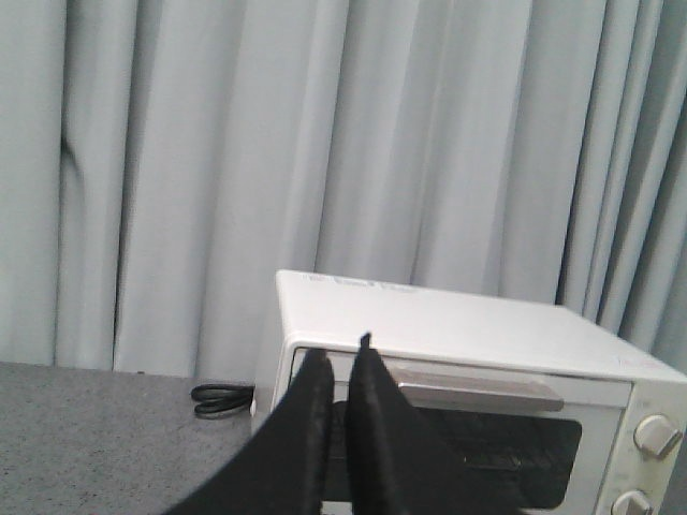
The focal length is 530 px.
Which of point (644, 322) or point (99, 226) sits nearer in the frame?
point (99, 226)

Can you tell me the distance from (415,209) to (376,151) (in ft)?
0.37

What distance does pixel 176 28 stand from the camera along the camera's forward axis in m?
0.63

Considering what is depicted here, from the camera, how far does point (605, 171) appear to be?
2.598 feet

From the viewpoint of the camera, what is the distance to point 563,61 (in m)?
0.76

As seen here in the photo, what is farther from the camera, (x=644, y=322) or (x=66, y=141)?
(x=644, y=322)

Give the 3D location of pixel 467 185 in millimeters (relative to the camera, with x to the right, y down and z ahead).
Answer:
(173, -71, 742)

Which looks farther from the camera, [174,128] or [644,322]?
[644,322]

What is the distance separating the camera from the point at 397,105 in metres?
0.68

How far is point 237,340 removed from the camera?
0.74m

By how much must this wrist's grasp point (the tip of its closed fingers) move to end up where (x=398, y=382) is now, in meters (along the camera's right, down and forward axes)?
(0.039, 0.071, 0.261)

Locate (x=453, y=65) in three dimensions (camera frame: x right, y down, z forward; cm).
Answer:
(15.0, -23.4, 73.0)

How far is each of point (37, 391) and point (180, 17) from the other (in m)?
0.47

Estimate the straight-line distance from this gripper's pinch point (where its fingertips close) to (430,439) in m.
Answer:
0.04

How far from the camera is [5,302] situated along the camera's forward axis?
66.2 cm

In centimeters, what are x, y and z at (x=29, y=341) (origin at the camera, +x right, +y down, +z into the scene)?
(-39.9, 13.4, 67.8)

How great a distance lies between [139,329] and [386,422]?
2.230 feet

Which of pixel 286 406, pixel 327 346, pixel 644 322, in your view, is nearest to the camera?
pixel 286 406

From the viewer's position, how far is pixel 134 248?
0.67 metres

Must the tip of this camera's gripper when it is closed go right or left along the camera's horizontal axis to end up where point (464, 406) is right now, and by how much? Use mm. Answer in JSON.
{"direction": "right", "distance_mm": 91}

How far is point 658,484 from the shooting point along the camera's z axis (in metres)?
0.46

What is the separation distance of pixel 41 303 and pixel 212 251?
21.5 cm

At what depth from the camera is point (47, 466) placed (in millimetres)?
506

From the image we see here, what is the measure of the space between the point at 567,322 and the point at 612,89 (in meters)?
0.39

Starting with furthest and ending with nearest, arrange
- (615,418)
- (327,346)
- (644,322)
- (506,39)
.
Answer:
1. (644,322)
2. (506,39)
3. (615,418)
4. (327,346)

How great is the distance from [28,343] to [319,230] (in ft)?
1.30

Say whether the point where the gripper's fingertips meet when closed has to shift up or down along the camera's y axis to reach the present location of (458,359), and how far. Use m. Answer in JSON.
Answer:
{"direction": "down", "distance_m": 0.062}
